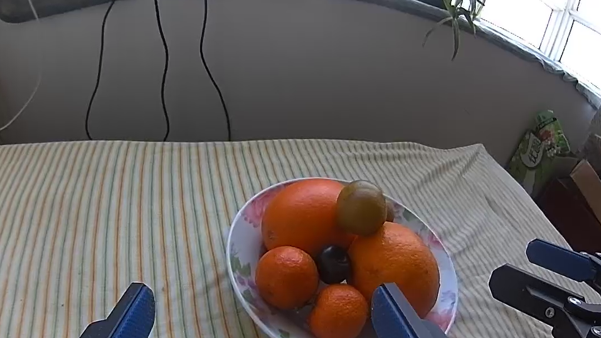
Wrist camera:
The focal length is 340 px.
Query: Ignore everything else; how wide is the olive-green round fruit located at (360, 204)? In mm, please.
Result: It's about 32 mm across.
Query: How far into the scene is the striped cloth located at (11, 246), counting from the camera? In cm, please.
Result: Estimated at 22.4 cm.
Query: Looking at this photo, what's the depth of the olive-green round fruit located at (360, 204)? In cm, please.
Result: Close to 20.1 cm.
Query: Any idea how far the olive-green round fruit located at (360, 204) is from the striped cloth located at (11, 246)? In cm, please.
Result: They're about 27.0 cm apart.
